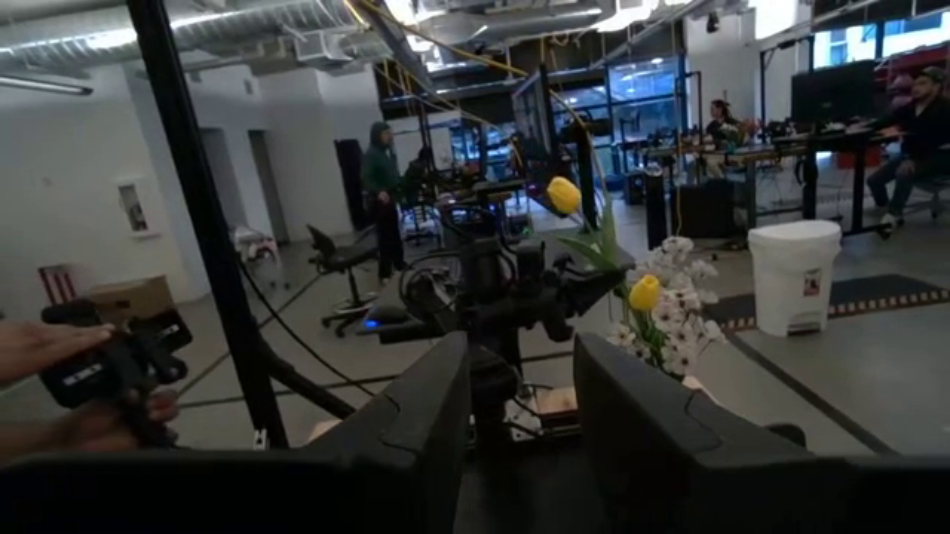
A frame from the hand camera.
- how long the white bin is? (in meters) Answer in JSON.
- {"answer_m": 0.62}
- The yellow tulip at (644,294) and the white bin at (796,246): distance? (in meters) Answer in JSON.
- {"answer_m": 2.53}
- Of the white bin and the yellow tulip at (644,294), which has the smaller depth? Answer in JSON.
- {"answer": "yellow tulip"}
